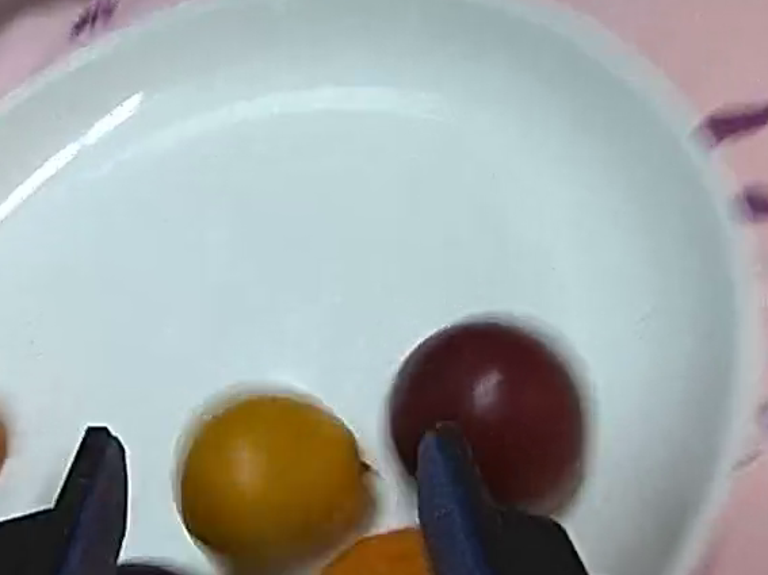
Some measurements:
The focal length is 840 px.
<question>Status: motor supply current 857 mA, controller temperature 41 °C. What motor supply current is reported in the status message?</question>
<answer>857 mA</answer>
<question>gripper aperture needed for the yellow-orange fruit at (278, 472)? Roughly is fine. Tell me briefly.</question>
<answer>Around 37 millimeters across.</answer>
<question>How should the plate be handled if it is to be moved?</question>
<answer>Hold the rim and keep it level.</answer>
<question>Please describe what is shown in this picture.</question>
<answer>Dark gripper fingers are positioned over a pale, glossy plate holding round yellow, orange and dark red items, on a pink surface with purple markings.</answer>
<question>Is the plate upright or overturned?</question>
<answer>The plate is upright.</answer>
